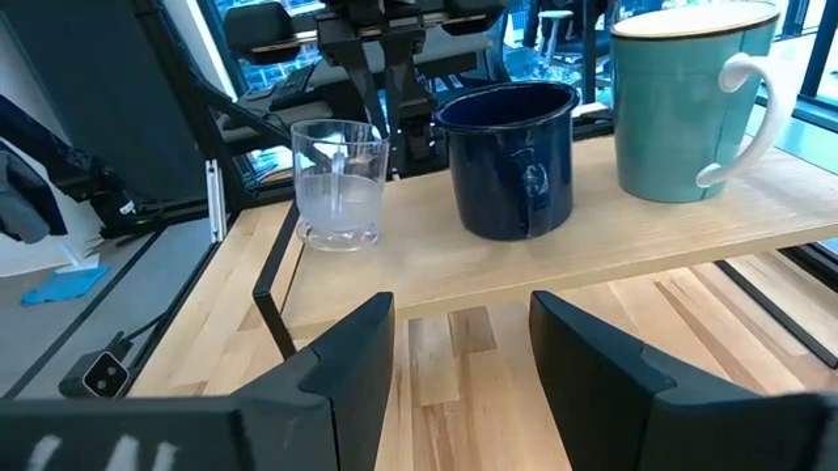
After a left-right flip of the image, is the teal mug at [690, 58] to the left or right of the glossy black handled mug at [495, 181]?
Answer:
left
To swap the glossy black handled mug at [495, 181] and the teal mug at [690, 58], which way should someone at the camera slide the glossy black handled mug at [495, 181], right or left?
Answer:
right
